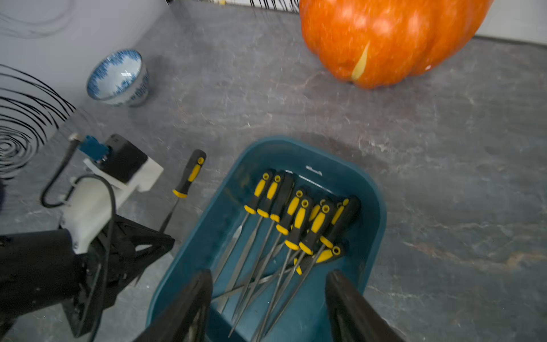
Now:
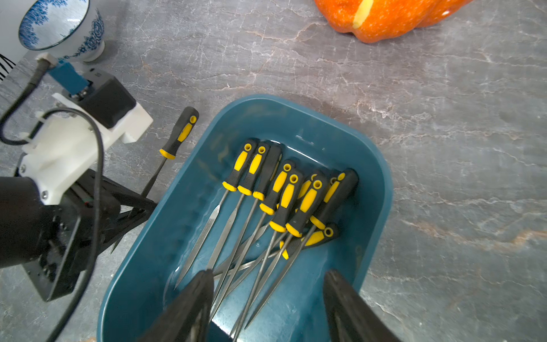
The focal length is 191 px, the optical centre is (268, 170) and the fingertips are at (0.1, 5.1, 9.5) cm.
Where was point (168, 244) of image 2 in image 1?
[199, 260]
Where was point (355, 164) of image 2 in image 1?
[357, 192]
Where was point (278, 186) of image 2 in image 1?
[291, 210]
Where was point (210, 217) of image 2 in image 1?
[233, 236]
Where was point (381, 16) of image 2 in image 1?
[374, 73]
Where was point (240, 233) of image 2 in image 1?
[260, 250]
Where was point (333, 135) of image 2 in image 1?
[337, 168]
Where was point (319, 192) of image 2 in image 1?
[327, 215]
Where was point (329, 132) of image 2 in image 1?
[333, 165]
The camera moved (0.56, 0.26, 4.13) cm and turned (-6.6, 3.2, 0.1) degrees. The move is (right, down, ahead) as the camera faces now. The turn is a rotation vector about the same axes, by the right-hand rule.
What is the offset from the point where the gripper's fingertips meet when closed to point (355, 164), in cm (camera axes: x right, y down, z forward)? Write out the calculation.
Same point in image 1: (357, 192)
Lens distortion: small
With the camera's turn undone = (357, 192) rotated by (6.6, -3.2, -0.1) degrees = (344, 169)
Shift in x = 344 - 355 = -11 px
Pixels from centre = 344 - 268 = 76 px
Depth = (focal length · move right - pixels from centre · move ahead) / shift = (191 · 0.56 - 76 · 4.13) / (-11) = (106.96 - 313.88) / (-11) = -206.92 / (-11) = 18.8 cm
Right of the camera = (x - centre x) · depth / focal length = (355 - 268) · 18.8 / 191 = 8.6 cm
Down from the camera = (y - centre y) · depth / focal length = (164 - 170) · 18.8 / 191 = -0.6 cm
From the fingertips = (right, down, depth) - fingertips = (8.6, -0.6, 18.8) - (0.1, 5.1, 9.5) = (8.5, -5.7, 9.3) cm
Between the fingers? no
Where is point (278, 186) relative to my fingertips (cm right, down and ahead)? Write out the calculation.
Same point in image 1: (291, 210)
Lens distortion: small
With the camera's turn undone = (291, 210) rotated by (6.6, -3.2, -0.1) degrees = (280, 187)
Shift in x = 280 - 278 = 2 px, too small to triangulate
Depth ≈ 20.6 cm
Right of the camera = (x - centre x) · depth / focal length = (278 - 268) · 20.6 / 191 = 1.1 cm
Down from the camera = (y - centre y) · depth / focal length = (186 - 170) · 20.6 / 191 = 1.7 cm
From the fingertips = (right, down, depth) - fingertips = (1.1, 1.7, 20.6) - (0.1, 5.1, 9.5) = (1.0, -3.4, 11.1) cm
Between the fingers? no
